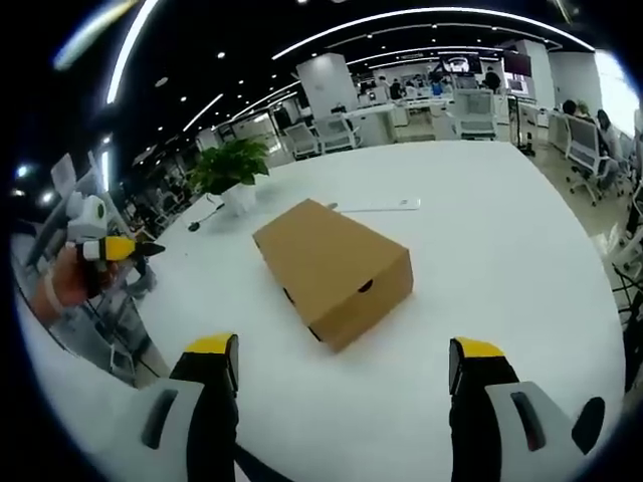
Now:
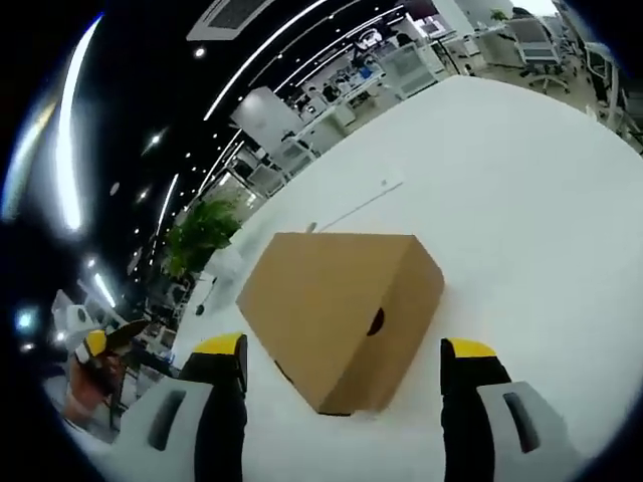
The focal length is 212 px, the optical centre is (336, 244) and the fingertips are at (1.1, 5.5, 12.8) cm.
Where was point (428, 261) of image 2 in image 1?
[408, 271]
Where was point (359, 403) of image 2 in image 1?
[331, 335]
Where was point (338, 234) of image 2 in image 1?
[355, 222]
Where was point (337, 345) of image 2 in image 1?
[335, 290]
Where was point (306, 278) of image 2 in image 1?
[326, 243]
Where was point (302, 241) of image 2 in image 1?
[327, 215]
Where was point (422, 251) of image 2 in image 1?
[408, 263]
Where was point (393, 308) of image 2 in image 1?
[376, 286]
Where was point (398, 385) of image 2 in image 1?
[356, 338]
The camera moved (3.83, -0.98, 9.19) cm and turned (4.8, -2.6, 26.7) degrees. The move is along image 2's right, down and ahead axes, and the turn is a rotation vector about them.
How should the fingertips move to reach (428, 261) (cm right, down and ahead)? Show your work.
Match in image 1: (408, 271)
Lens distortion: too large to triangulate
Depth by eye ≈ 17.7 cm
Right of the camera ≈ 8.2 cm
Down from the camera ≈ 1.5 cm
Offset = (right, down, depth) - fingertips = (8.2, 1.5, 17.7) - (1.1, 5.5, 12.8) = (7.1, -4.0, 4.9) cm
Between the fingers? no
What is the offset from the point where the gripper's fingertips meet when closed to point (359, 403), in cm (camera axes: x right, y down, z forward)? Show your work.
Match in image 1: (331, 335)
Lens distortion: too large to triangulate
Depth by eye ≈ 13.6 cm
Right of the camera ≈ 1.8 cm
Down from the camera ≈ 12.9 cm
Offset = (right, down, depth) - fingertips = (1.8, 12.9, 13.6) - (1.1, 5.5, 12.8) = (0.7, 7.4, 0.8) cm
Between the fingers? no
